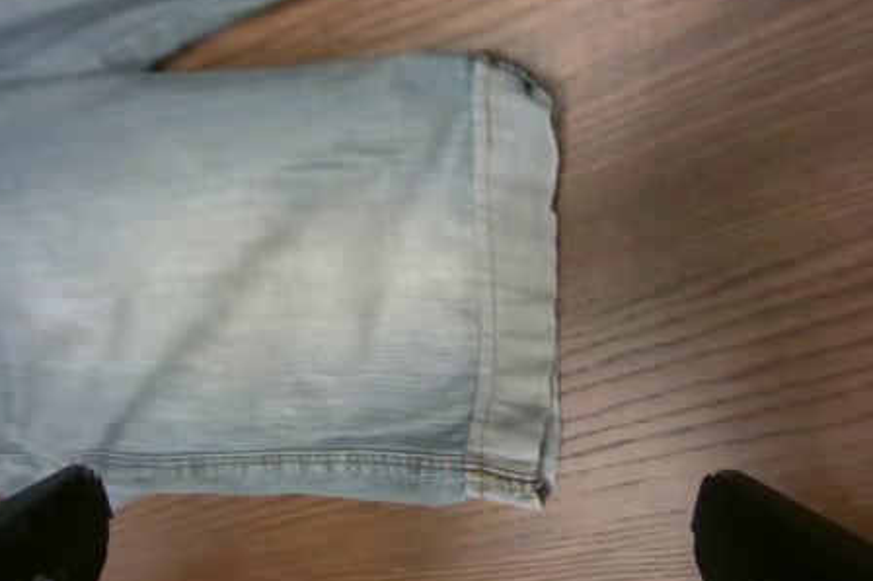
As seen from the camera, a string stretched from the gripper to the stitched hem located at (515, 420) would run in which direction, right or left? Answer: right
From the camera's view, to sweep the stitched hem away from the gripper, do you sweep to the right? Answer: yes
